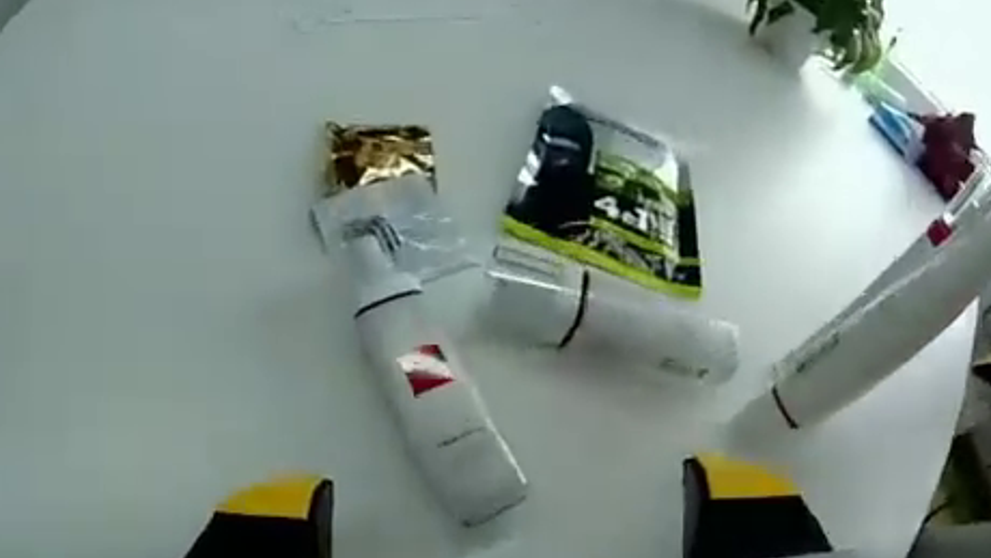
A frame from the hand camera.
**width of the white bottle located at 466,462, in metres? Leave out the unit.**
0.027

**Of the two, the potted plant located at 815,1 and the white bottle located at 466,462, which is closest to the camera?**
white bottle

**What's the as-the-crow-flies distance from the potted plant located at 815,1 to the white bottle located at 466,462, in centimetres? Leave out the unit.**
92.5

